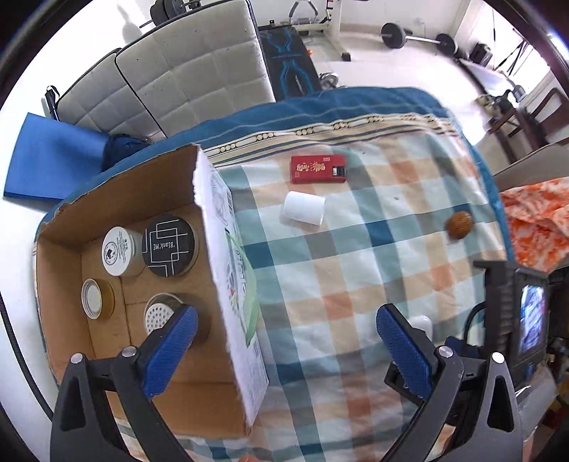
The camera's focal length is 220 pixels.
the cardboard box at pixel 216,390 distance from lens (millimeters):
205
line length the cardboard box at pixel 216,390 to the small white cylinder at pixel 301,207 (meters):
0.24
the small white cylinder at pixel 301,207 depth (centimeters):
24
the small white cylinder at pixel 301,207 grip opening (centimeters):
3
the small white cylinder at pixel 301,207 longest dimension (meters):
0.04
